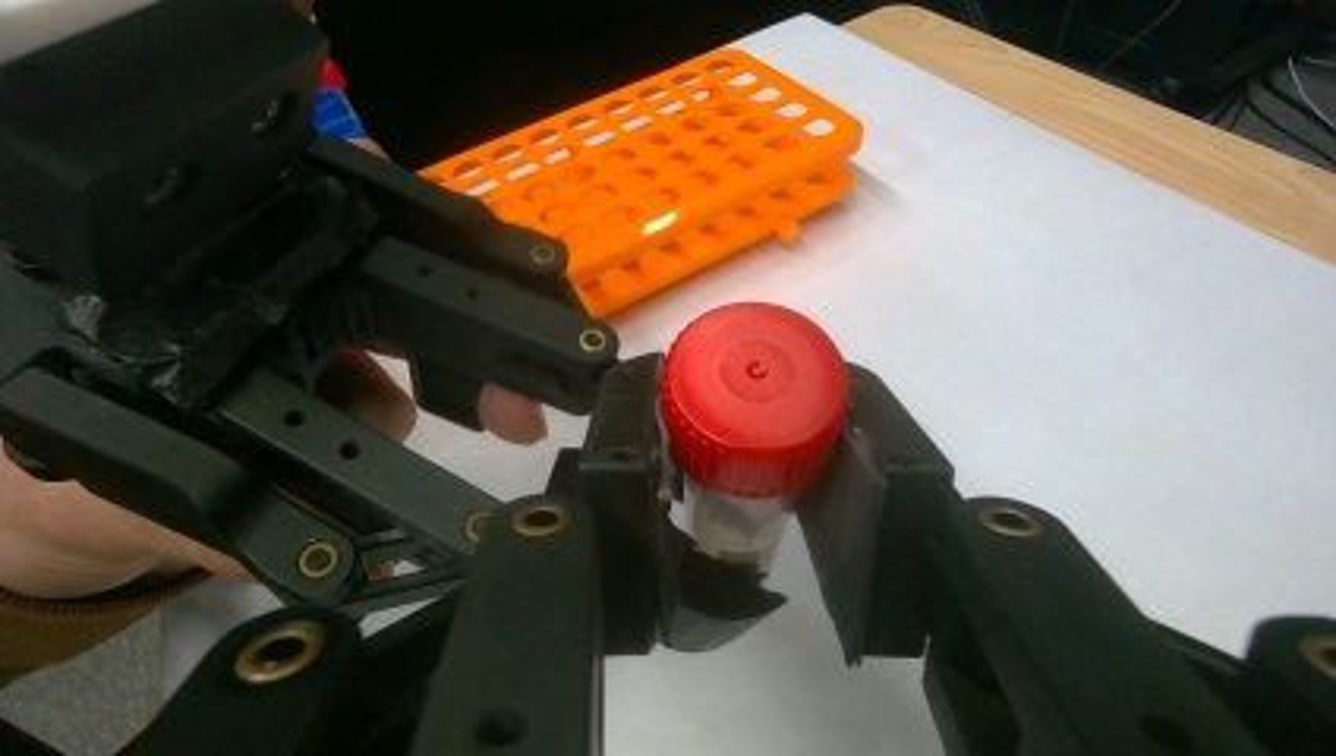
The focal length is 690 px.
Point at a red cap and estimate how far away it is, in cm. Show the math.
Position in the image: (754, 398)
Edge pixels: (663, 400), (846, 400)
Size in the image = 846 - 663 = 183 px
Physical size ~ 2.2 cm
Depth = focal length * physical size / size in the image = 690 * 2.2 / 183 = 8.3 cm
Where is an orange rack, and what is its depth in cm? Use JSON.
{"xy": [679, 168], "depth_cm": 33.7}
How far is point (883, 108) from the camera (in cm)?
42.7
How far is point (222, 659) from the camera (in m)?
0.06
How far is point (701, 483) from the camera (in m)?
0.09
